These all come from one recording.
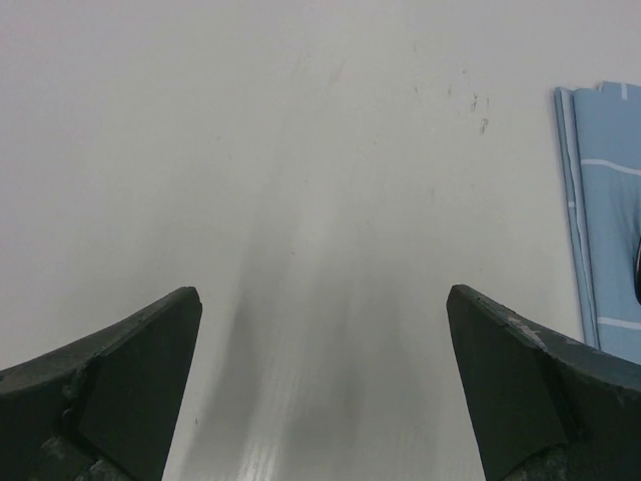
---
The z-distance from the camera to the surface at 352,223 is 0.21 meters.
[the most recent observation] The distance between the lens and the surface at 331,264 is 0.21 meters.
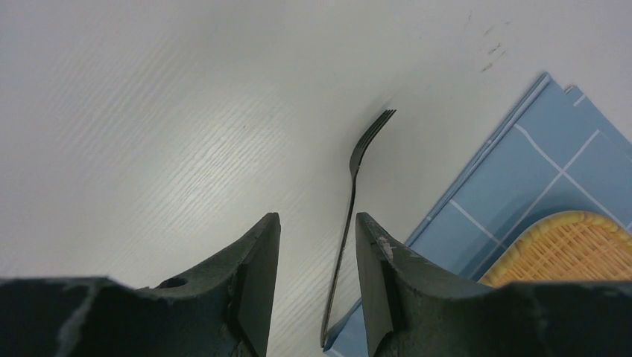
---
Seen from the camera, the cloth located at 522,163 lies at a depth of 0.27 meters.
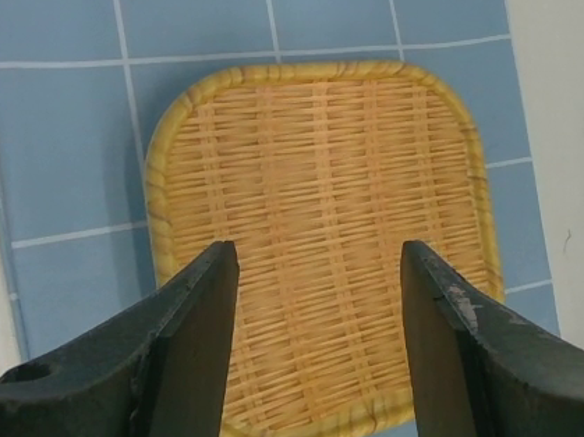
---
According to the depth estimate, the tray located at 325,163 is 0.33 meters from the camera.
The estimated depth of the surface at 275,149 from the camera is 0.32 meters.
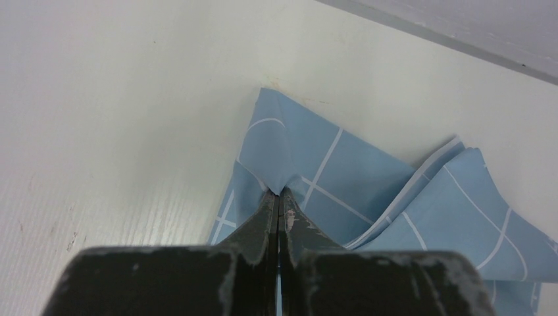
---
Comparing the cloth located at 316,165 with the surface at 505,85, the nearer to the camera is the cloth located at 316,165.
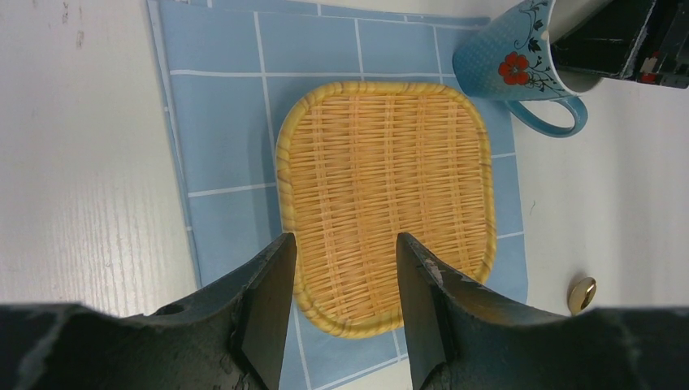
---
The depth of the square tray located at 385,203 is 0.30 meters.
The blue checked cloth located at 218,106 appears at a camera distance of 0.25 meters.
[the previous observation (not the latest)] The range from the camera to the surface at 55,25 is 0.21 meters.
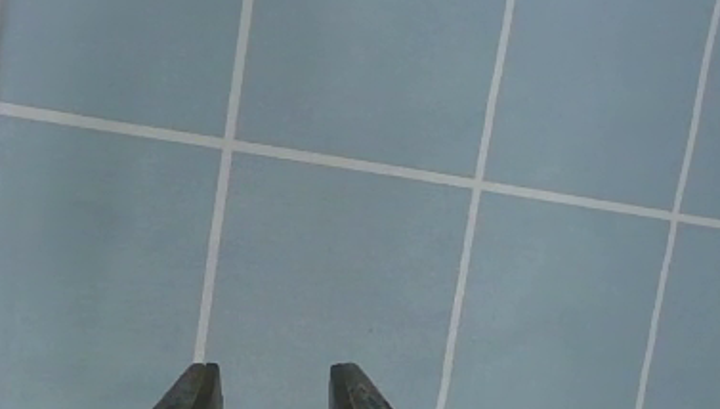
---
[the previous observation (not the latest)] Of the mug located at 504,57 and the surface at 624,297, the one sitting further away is the surface at 624,297.
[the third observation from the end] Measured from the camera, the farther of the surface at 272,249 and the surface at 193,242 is the surface at 193,242.
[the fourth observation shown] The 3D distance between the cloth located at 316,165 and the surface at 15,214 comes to 0.22 meters.
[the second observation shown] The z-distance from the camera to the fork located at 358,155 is 0.26 meters.
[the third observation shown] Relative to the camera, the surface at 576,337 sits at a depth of 0.41 meters.
